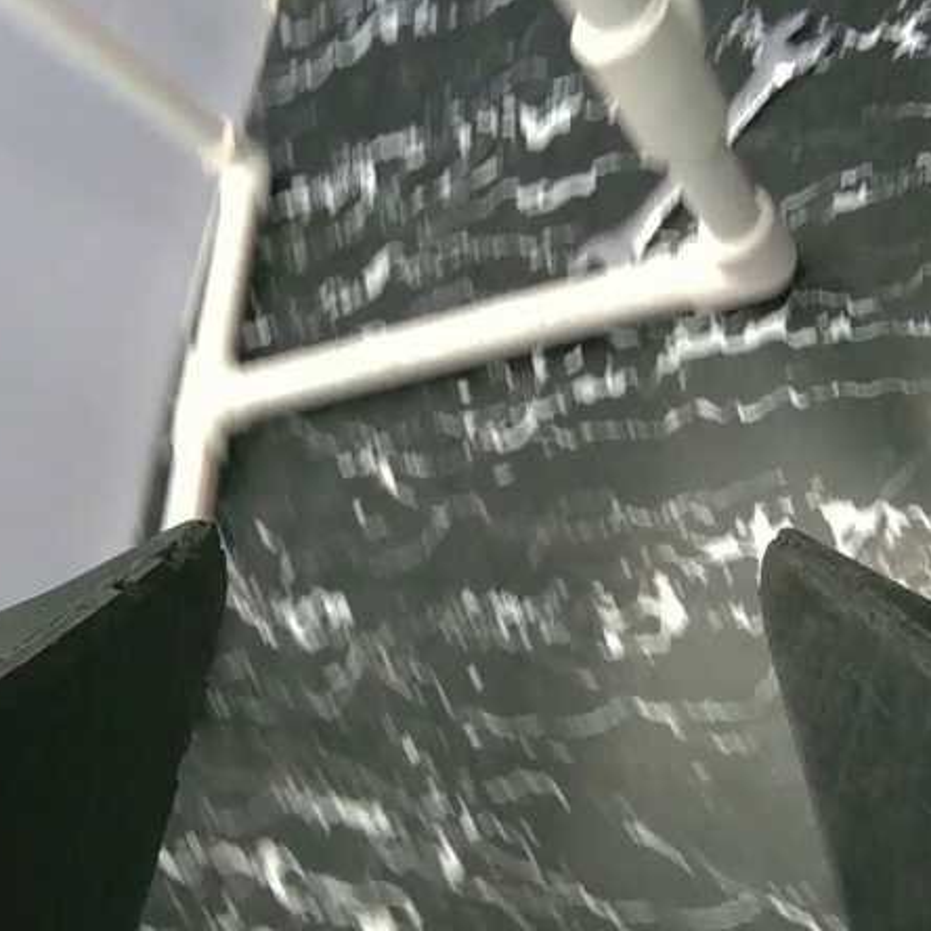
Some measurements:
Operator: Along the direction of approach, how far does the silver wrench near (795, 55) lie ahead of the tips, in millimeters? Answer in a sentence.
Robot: The along-axis distance from the fingertips to the silver wrench near (795, 55) works out to 362 millimeters.
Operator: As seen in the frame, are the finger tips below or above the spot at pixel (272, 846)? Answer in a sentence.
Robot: The finger tips appear above the spot at pixel (272, 846) in the frame.
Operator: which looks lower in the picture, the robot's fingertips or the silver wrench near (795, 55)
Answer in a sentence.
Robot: In the picture, the robot's fingertips appear lower than the silver wrench near (795, 55).
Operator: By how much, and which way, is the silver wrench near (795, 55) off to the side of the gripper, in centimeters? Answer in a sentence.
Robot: Compared with the fingertips, the silver wrench near (795, 55) sits off to the side by 15.1 centimeters right.
